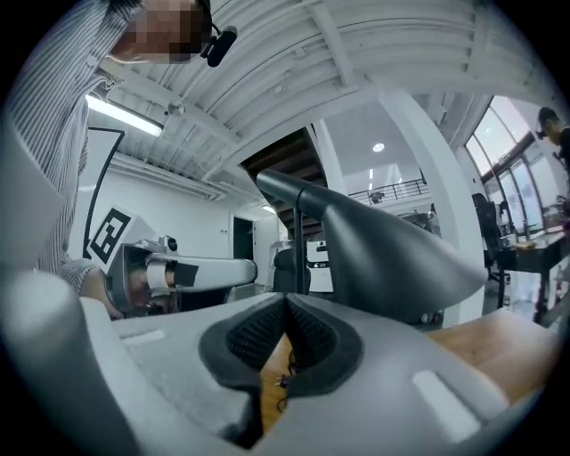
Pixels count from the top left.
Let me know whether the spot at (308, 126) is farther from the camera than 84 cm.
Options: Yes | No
Yes
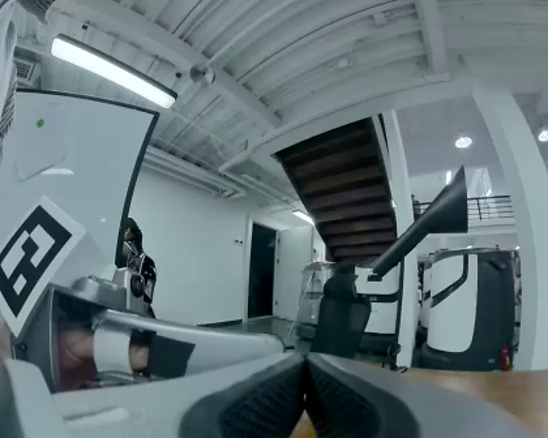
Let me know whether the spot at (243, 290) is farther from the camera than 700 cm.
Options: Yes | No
No
